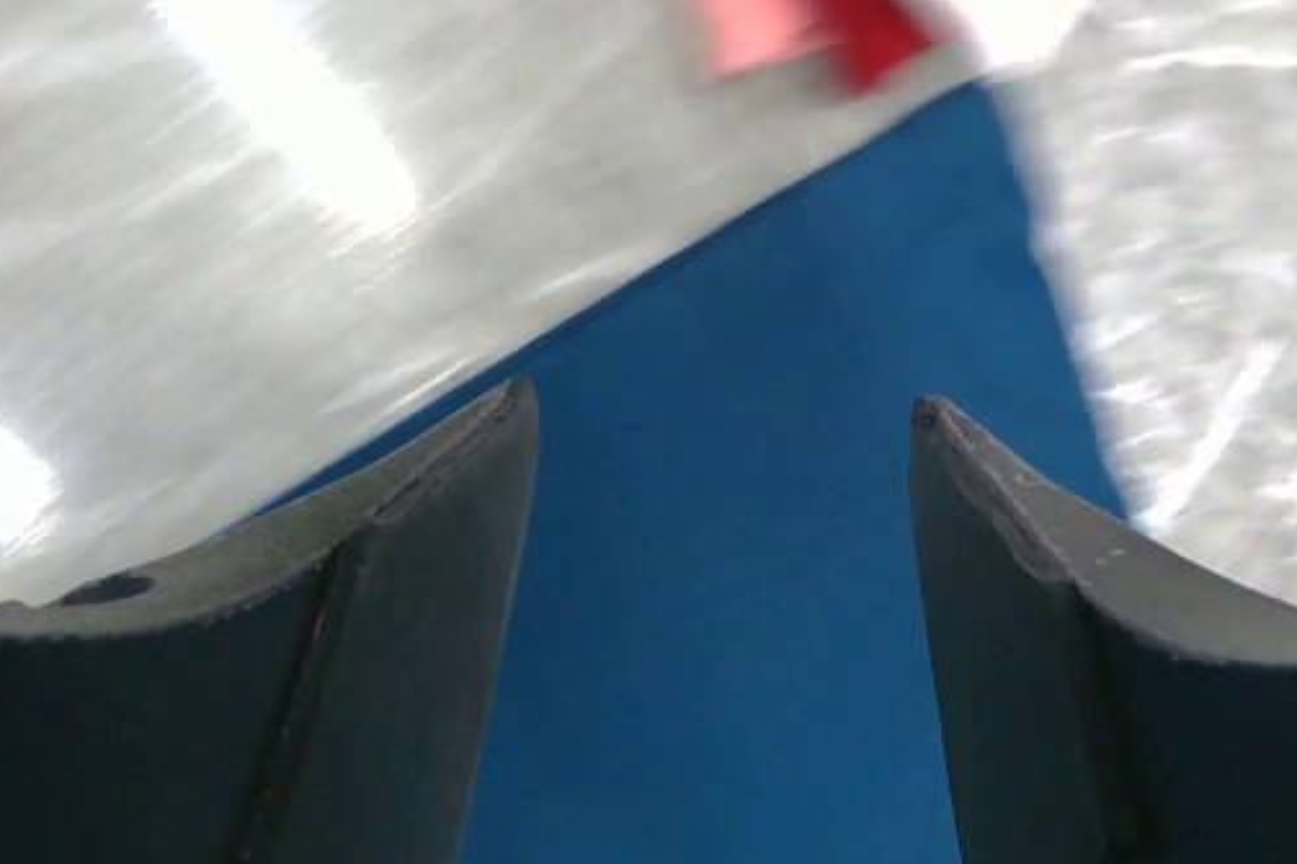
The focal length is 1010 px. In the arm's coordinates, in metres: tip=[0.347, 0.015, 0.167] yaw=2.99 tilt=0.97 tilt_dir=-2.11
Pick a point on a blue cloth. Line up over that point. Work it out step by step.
Blue cloth: at (718, 715)
Where the gripper would land: (483, 350)
Error right in the image ≈ 0.074 m
Error up in the image ≈ -0.117 m
Image right, in the arm's axes = (cos(yaw), sin(yaw)) = (cos(2.99), sin(2.99)) = (-0.989, 0.151)
Image up, in the arm's axes = (-sin(yaw), cos(yaw)) = (-0.151, -0.989)
Move = error right * image right + error up * image up = 0.074 * (-0.989, 0.151) + (-0.117) * (-0.151, -0.989) = (-0.056, 0.127) m
Target = tip + move = (0.347, 0.015) + (-0.056, 0.127) = (0.291, 0.142) m
Length of the move = sqrt((-0.056)^2 + 0.127^2) = 0.139 m
Lined up already (within 0.02 m)? 0.139 >= 0.02, so no
